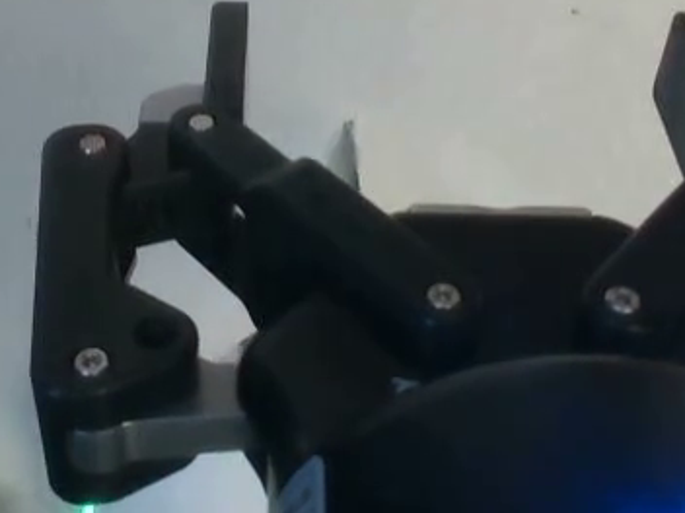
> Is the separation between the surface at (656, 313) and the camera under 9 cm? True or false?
false
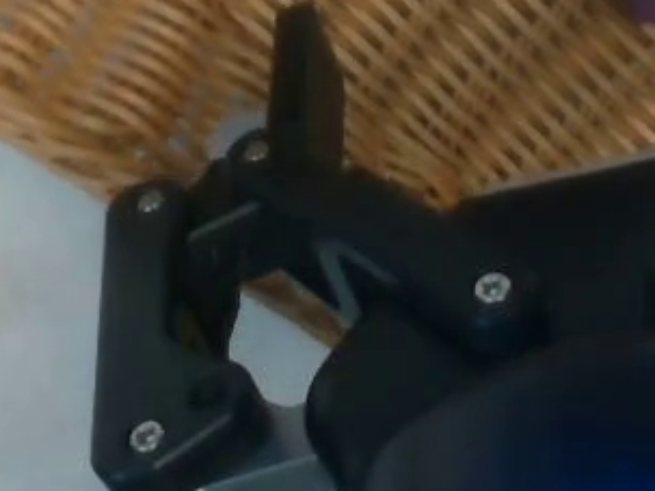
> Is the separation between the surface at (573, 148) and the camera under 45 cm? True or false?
true
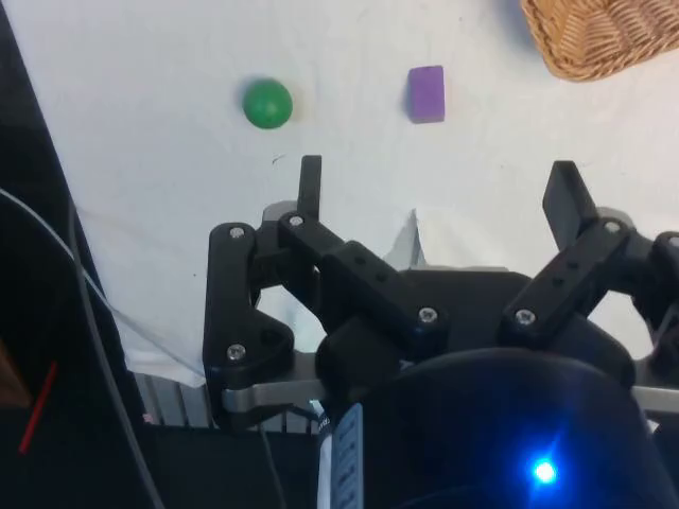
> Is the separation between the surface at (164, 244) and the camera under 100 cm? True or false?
true
